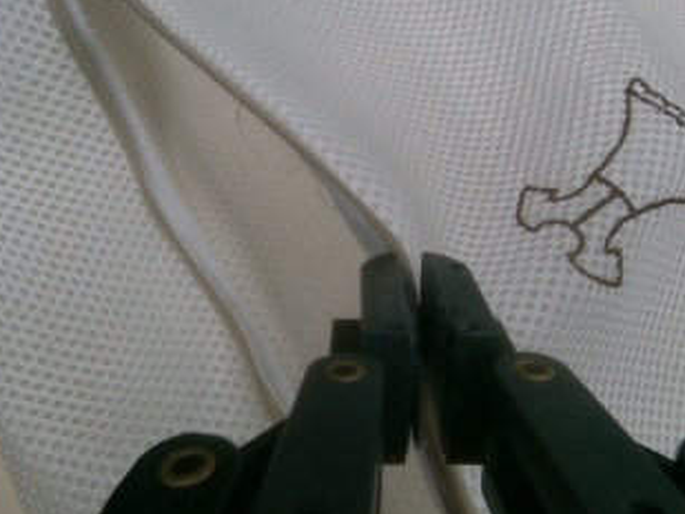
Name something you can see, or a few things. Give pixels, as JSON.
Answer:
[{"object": "light mesh bag", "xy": [675, 94]}]

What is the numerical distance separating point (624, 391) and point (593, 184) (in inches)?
2.98

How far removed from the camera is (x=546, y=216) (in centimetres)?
17.4

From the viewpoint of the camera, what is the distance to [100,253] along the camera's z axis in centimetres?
13.9

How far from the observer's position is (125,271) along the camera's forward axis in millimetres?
141

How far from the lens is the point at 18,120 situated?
0.457 ft

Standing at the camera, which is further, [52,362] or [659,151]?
[659,151]

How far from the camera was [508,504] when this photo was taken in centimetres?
6.4

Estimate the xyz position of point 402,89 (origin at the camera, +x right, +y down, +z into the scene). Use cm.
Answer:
(2.4, -6.8, 19.4)

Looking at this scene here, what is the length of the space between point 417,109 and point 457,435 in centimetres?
14.5

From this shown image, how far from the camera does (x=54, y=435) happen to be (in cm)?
11.6

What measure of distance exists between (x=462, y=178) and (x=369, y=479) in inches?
5.90

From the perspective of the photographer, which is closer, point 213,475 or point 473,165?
point 213,475

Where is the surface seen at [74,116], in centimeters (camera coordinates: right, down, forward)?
(-7.9, -4.2, 14.5)

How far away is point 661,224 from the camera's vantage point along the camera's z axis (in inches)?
6.89

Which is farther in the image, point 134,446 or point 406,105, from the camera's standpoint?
point 406,105

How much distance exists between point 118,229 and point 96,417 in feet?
0.17

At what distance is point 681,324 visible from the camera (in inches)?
6.85
